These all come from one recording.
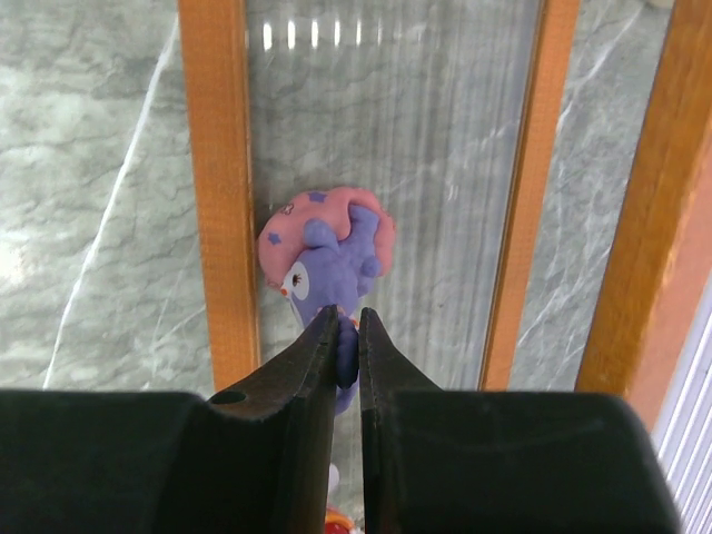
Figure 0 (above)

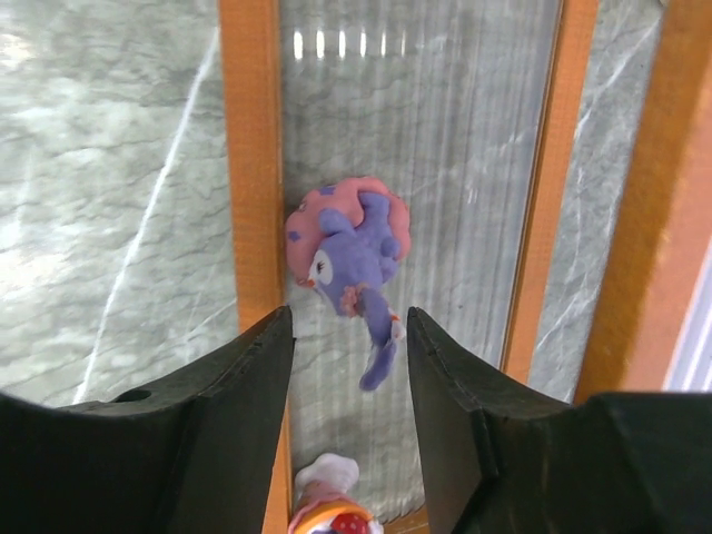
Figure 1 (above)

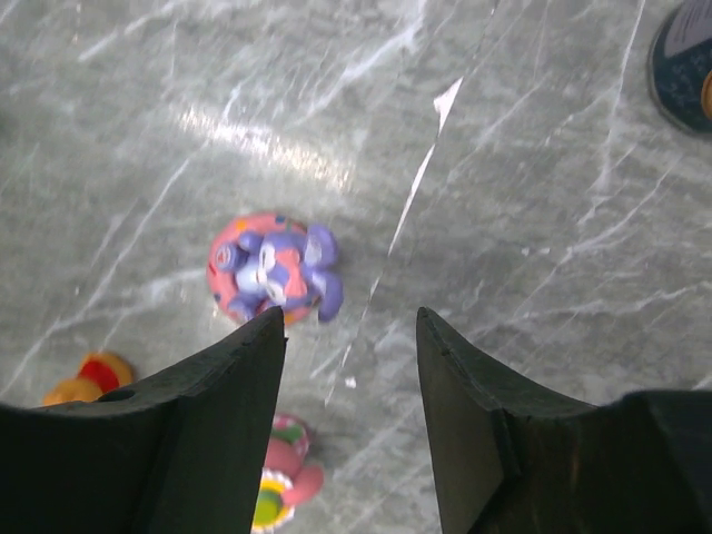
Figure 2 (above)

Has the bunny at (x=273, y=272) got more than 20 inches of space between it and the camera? no
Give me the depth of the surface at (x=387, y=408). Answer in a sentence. The surface at (x=387, y=408) has a depth from the camera of 9.8 inches.
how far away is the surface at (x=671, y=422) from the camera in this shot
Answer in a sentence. The distance from the camera to the surface at (x=671, y=422) is 1.3 inches.
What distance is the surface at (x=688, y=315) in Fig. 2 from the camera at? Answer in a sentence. In camera coordinates, the surface at (x=688, y=315) in Fig. 2 has a depth of 9.4 inches.
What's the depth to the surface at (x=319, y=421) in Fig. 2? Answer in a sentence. From the lens, the surface at (x=319, y=421) in Fig. 2 is about 9.9 inches away.
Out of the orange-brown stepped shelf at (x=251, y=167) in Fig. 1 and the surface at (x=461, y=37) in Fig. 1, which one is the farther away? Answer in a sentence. When the orange-brown stepped shelf at (x=251, y=167) in Fig. 1 and the surface at (x=461, y=37) in Fig. 1 are compared by camera distance, the farther is the surface at (x=461, y=37) in Fig. 1.
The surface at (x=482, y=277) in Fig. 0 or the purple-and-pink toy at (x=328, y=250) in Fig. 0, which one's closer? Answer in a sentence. Between the purple-and-pink toy at (x=328, y=250) in Fig. 0 and the surface at (x=482, y=277) in Fig. 0, the one that comes first in depth is the purple-and-pink toy at (x=328, y=250) in Fig. 0.
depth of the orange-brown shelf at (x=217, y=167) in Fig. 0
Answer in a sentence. The orange-brown shelf at (x=217, y=167) in Fig. 0 sits 6.3 inches from the camera.
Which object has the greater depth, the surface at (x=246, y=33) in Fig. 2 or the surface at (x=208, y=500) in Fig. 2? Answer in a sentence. Of the surface at (x=246, y=33) in Fig. 2 and the surface at (x=208, y=500) in Fig. 2, the one sitting further away is the surface at (x=246, y=33) in Fig. 2.
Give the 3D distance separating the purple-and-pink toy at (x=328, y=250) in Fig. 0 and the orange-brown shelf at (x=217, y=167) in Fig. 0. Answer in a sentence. Taking depth into account, the purple-and-pink toy at (x=328, y=250) in Fig. 0 and the orange-brown shelf at (x=217, y=167) in Fig. 0 are 2.0 inches apart.
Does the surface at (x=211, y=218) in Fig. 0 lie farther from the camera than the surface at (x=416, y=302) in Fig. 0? no
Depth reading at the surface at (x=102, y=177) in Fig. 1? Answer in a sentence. As far as I can tell, the surface at (x=102, y=177) in Fig. 1 is 6.7 inches from the camera.
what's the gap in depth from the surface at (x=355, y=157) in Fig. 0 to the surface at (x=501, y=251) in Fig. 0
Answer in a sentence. The range offset of the surface at (x=501, y=251) in Fig. 0 beyond the surface at (x=355, y=157) in Fig. 0 is 2.3 inches.
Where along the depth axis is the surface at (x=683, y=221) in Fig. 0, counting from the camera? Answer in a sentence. Along the camera's viewing axis, the surface at (x=683, y=221) in Fig. 0 is 2.4 inches out.
